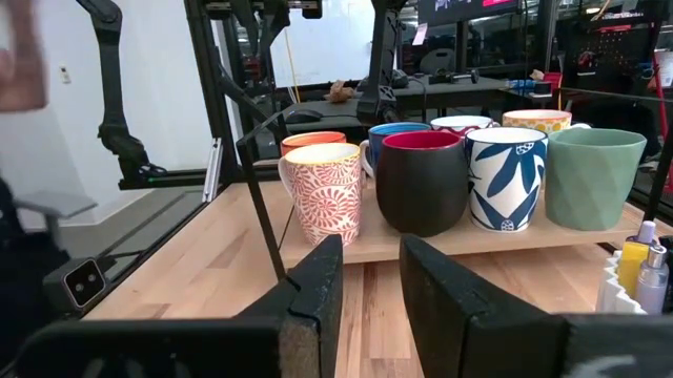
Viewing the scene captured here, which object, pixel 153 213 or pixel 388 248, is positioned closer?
pixel 388 248

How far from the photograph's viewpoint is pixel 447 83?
1.077 meters

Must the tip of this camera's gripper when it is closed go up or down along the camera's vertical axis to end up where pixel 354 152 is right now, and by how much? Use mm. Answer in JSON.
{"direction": "up", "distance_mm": 61}

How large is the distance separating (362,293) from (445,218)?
0.123 metres

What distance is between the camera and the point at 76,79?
8.346 ft

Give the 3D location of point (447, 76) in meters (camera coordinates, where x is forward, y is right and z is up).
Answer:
(1.072, 0.329, 0.361)

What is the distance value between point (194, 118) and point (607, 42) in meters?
3.305

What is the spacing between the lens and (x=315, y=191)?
34.9 centimetres

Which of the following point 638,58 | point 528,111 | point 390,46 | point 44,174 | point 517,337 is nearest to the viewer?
point 517,337

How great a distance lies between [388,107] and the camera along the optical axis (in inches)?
27.96

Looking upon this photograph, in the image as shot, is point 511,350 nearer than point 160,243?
Yes

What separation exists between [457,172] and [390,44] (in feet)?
1.458

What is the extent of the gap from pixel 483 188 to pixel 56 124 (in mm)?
3079

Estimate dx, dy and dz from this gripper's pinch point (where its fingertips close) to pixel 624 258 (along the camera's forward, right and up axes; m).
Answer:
(0.069, 0.137, -0.017)

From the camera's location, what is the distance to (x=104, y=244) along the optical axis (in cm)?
243.4

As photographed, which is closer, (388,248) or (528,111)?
(388,248)

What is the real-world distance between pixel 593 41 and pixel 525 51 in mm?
502

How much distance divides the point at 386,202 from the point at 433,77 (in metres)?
0.832

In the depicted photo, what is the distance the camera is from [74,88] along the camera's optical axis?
8.313 feet

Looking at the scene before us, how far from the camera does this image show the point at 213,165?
2.444 feet

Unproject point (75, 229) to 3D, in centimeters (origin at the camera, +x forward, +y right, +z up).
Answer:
(271.5, -215.0, -31.3)

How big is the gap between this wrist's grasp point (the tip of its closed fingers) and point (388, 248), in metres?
0.276

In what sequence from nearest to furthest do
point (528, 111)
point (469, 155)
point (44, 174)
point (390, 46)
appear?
point (469, 155)
point (528, 111)
point (390, 46)
point (44, 174)

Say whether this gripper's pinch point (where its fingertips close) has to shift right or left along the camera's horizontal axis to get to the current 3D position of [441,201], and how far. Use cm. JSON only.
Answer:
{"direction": "right", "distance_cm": 9.2}

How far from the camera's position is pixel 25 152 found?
2472mm

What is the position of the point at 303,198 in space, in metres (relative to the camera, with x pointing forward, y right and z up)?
(0.361, -0.041, -0.009)

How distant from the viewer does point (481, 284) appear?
71 mm
